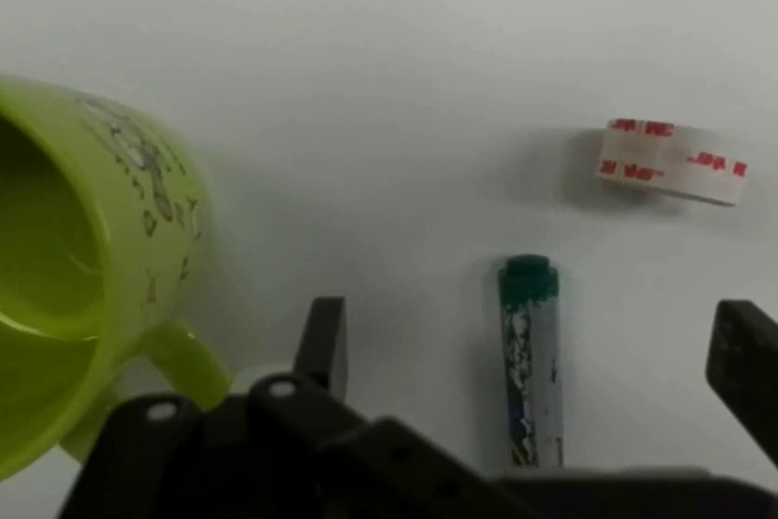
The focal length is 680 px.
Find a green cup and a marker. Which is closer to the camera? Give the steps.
Green cup: pixel (163, 185), depth ≈ 17.6 cm
Marker: pixel (530, 365), depth ≈ 22.1 cm
Compare the depths: 17.6 < 22.1
Closer to the camera: green cup
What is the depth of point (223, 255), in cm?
22.6
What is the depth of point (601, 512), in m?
0.089
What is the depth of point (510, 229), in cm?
23.3
